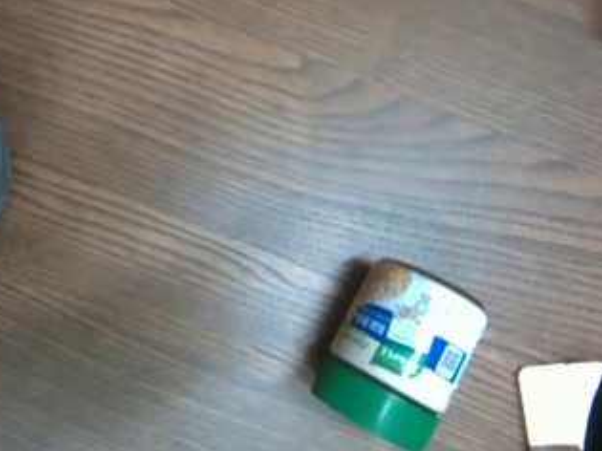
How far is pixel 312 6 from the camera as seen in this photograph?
392 millimetres

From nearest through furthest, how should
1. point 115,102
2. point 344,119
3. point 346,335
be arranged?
point 346,335 < point 115,102 < point 344,119

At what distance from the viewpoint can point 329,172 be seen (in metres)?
0.387

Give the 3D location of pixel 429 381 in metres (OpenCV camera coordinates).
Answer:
(0.061, 0.076, 0.321)

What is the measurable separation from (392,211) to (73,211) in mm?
194

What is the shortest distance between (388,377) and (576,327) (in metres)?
0.156

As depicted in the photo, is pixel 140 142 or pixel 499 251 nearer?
pixel 140 142

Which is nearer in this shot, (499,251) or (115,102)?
(115,102)

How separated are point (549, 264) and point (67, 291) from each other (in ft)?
0.969

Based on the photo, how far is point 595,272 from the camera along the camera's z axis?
0.416 metres

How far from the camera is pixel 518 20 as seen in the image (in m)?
0.417

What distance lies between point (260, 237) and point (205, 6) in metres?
0.149

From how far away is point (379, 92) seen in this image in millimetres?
396

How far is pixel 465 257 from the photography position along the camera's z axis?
400 millimetres

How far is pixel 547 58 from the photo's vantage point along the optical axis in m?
0.419

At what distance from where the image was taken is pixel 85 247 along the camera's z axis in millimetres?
357

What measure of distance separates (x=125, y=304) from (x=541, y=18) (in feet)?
1.061

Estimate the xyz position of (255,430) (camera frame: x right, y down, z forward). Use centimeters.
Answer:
(-2.8, 12.0, 37.0)

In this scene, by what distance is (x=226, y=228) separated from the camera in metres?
0.373

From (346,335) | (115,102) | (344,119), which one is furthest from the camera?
(344,119)

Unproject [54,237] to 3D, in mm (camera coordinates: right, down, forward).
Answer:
(-146, 8, 353)

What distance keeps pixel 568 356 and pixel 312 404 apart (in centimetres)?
16.1
